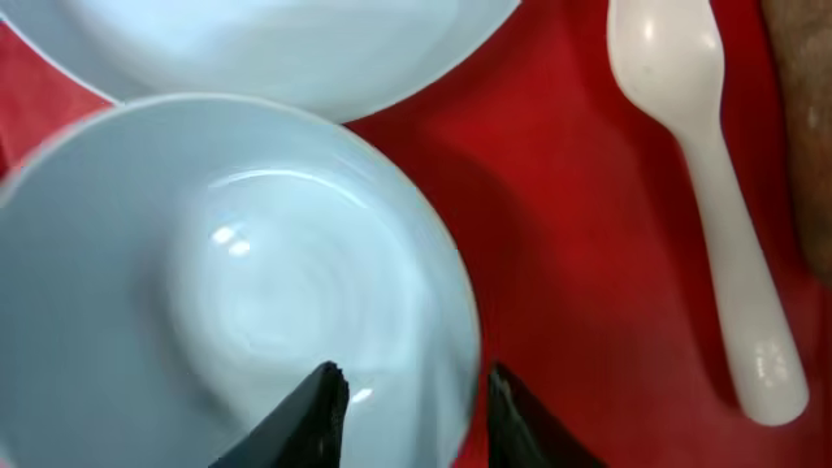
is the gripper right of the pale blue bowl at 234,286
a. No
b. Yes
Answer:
b.
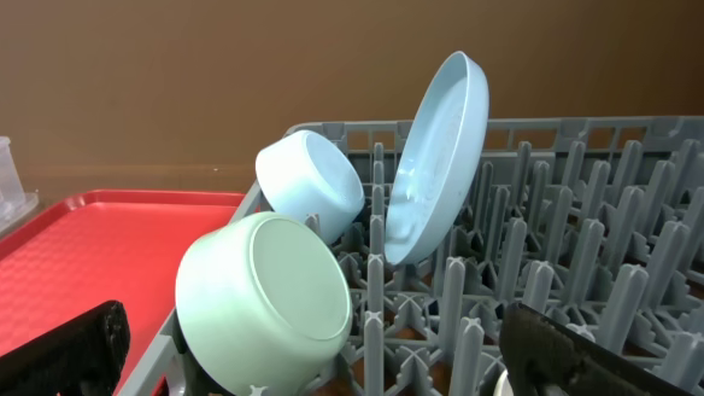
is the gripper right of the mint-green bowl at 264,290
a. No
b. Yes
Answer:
b.
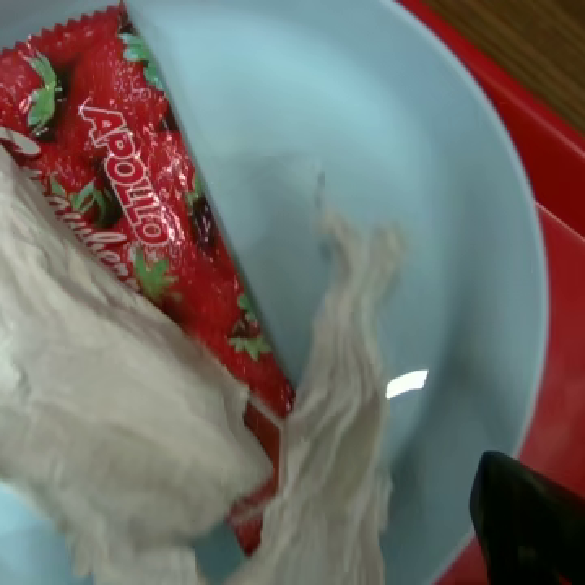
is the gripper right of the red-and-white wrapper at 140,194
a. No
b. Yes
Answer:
b.
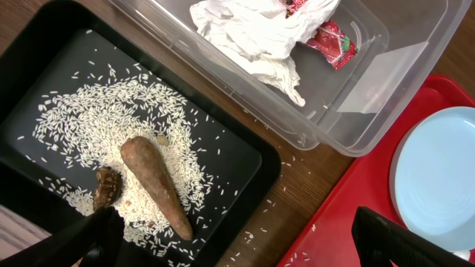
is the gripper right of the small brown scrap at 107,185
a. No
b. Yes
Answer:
b.
